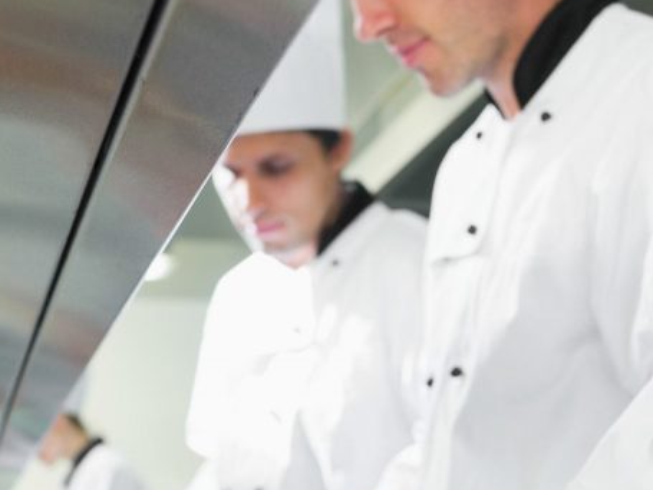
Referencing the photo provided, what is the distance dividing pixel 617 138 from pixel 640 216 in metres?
0.10

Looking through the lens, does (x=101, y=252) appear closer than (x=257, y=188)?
Yes

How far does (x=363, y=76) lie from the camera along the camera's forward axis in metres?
4.97

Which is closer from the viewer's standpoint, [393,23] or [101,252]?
[101,252]

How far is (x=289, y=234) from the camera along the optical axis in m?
2.97

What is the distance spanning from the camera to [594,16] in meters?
1.91

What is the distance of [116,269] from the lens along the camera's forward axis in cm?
109

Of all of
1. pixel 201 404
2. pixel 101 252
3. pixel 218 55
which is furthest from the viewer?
pixel 201 404

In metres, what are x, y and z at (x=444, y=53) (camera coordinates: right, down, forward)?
(0.14, -0.23, 1.98)

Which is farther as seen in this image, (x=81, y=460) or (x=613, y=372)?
(x=81, y=460)

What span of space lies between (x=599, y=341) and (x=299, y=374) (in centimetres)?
124

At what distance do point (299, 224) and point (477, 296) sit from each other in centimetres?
114

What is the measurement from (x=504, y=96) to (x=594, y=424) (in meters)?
0.46

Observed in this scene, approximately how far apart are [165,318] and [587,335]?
5.81 m

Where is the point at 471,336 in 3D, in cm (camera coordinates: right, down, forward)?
(16, 10, 182)

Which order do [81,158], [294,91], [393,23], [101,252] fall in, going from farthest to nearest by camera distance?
[294,91], [393,23], [101,252], [81,158]

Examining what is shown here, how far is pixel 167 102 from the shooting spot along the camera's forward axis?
74 centimetres

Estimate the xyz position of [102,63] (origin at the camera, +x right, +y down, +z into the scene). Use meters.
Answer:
(-0.10, -0.08, 0.71)

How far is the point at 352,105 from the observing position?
5.22m

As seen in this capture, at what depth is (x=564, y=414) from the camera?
69.2 inches

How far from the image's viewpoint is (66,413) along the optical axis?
5.37 m

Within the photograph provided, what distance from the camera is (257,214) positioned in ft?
9.65

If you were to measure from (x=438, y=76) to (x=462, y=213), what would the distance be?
0.58 feet
